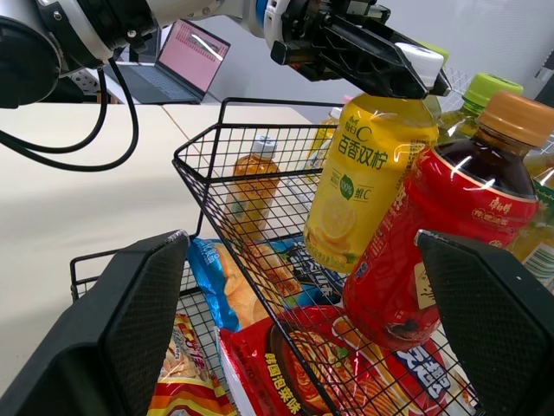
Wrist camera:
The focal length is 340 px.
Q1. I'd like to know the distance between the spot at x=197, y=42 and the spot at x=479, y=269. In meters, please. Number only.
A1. 1.181

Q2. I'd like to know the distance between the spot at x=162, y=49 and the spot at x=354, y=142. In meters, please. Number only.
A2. 1.158

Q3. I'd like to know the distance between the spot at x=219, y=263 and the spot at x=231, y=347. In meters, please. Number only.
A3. 0.089

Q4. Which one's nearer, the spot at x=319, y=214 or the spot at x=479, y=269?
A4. spot at x=479, y=269

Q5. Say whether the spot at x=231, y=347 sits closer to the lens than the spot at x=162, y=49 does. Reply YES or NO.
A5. YES

